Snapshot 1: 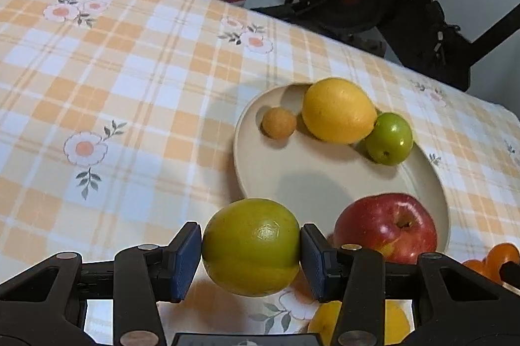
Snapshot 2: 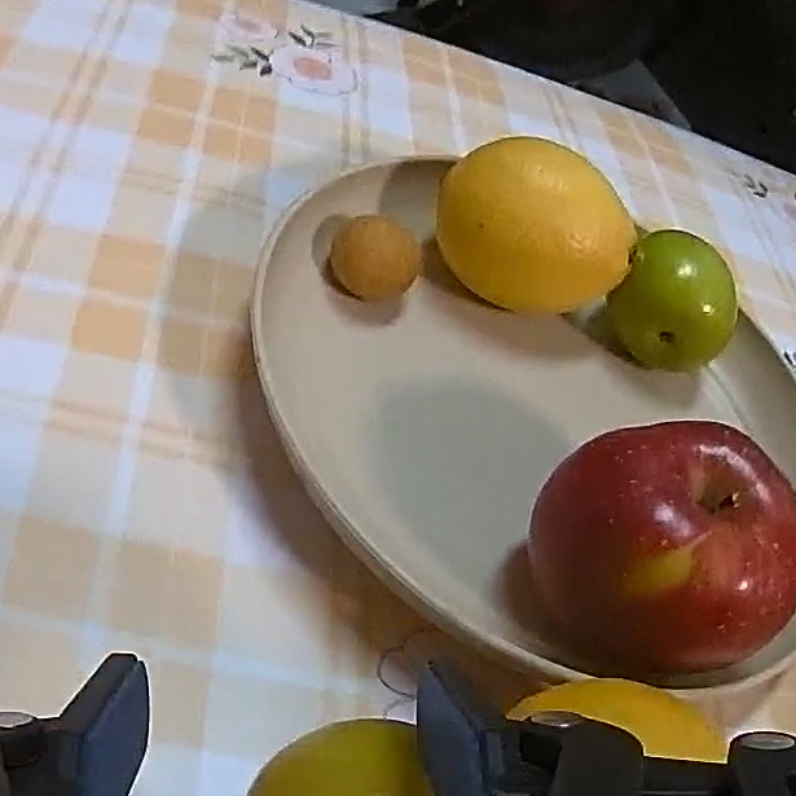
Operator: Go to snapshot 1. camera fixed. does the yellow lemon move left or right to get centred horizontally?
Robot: left
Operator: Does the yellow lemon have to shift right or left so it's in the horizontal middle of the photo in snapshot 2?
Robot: left
